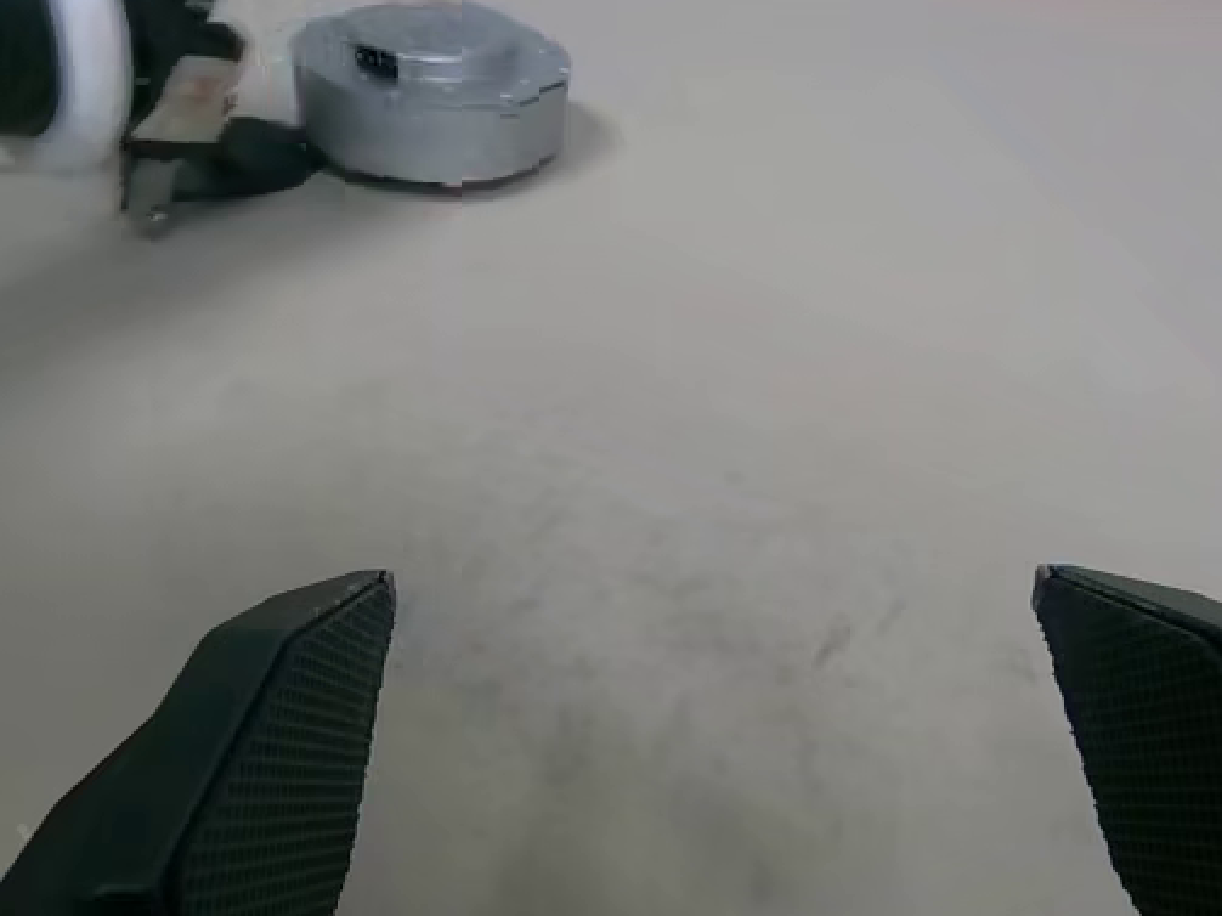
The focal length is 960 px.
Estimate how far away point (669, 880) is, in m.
0.138
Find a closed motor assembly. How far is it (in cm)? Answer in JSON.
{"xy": [428, 86], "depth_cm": 28.9}
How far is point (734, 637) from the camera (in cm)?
17.1
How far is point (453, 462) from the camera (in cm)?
21.6
